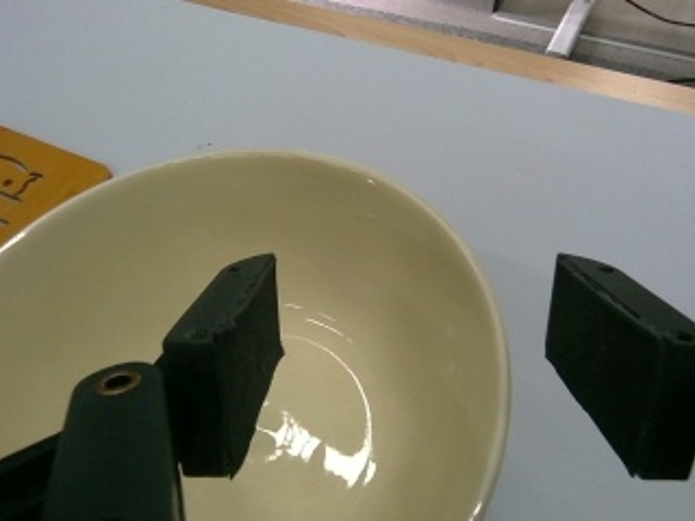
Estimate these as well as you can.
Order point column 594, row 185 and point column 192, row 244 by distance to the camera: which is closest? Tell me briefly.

Point column 192, row 244, by the look of it.

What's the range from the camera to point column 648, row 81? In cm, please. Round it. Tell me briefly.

Looks like 35 cm.

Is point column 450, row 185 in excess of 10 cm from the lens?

Yes.

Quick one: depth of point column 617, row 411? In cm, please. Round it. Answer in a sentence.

That's 7 cm.

